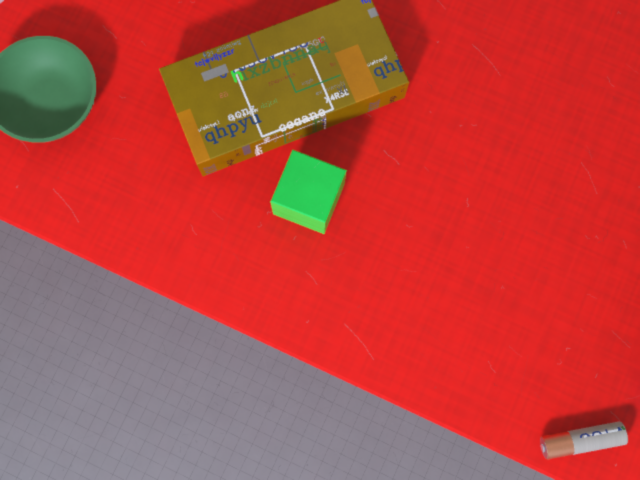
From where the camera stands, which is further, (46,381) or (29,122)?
(46,381)

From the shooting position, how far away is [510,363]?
66.2 cm

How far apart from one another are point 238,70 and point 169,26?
0.310ft

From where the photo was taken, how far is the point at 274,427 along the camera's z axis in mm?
1245

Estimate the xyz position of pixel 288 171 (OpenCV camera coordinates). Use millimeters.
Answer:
(-25, -55, 644)

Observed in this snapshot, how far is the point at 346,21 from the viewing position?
2.226 feet

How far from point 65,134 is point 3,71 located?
0.277ft

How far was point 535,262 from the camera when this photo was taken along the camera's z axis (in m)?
0.679

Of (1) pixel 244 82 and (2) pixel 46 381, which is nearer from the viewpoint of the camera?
(1) pixel 244 82

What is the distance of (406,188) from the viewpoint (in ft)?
2.264

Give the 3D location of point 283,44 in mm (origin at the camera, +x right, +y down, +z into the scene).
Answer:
(-30, -163, 674)

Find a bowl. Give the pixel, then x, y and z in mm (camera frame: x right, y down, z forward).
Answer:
[44,89], at (-239, -130, 700)

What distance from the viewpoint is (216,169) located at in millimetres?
686

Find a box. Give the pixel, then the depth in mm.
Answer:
(284, 83), 668 mm

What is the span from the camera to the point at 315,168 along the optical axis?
2.115 feet

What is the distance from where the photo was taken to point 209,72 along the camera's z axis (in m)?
0.669

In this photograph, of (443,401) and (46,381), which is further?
(46,381)

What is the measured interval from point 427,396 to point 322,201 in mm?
180

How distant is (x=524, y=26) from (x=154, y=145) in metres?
0.343
